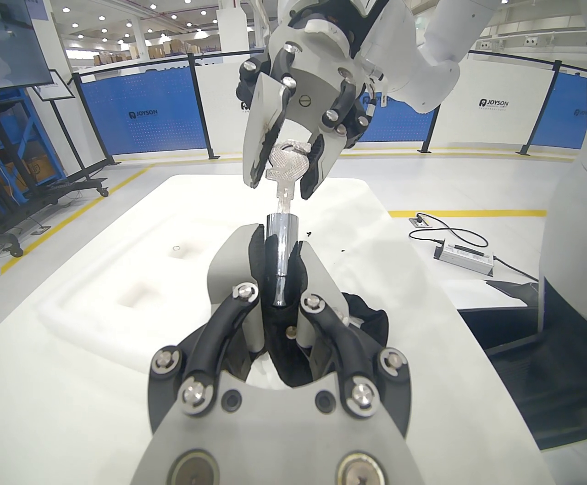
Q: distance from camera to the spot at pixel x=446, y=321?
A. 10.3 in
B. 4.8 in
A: A. 10.3 in
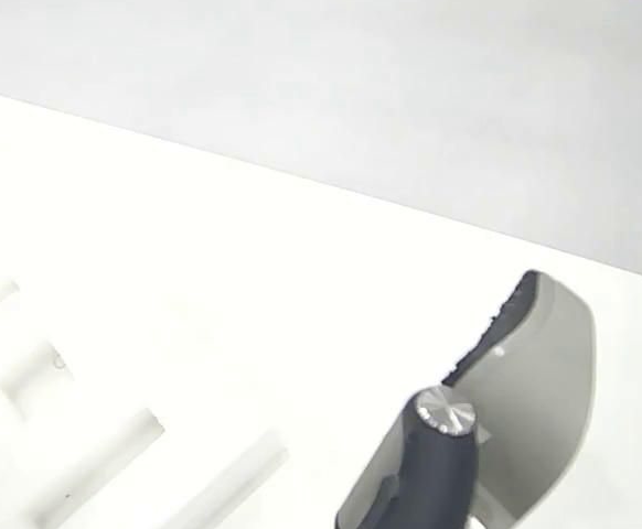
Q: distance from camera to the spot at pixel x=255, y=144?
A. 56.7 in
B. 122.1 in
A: A. 56.7 in
